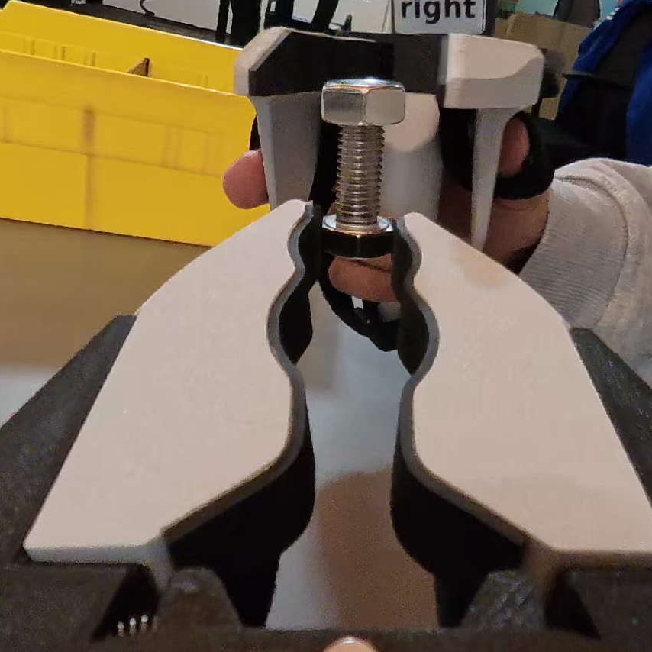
Between the surface at (x=524, y=25) and the surface at (x=4, y=469), the one closer to the camera is the surface at (x=4, y=469).
The surface at (x=261, y=195) lies at roughly 20.8 centimeters from the camera.
Going straight from the surface at (x=524, y=25) to the surface at (x=541, y=519) covers 423.6 centimeters.
Measured from the camera, the farther of the surface at (x=17, y=446) and the surface at (x=188, y=69) is the surface at (x=188, y=69).
Judging by eye, the surface at (x=541, y=519) is 6.8 centimeters from the camera.
The distance from the surface at (x=4, y=469) to the surface at (x=650, y=150) is 224.2 centimeters.
The surface at (x=261, y=195) lies at a distance from the surface at (x=188, y=69) of about 36.1 centimeters.
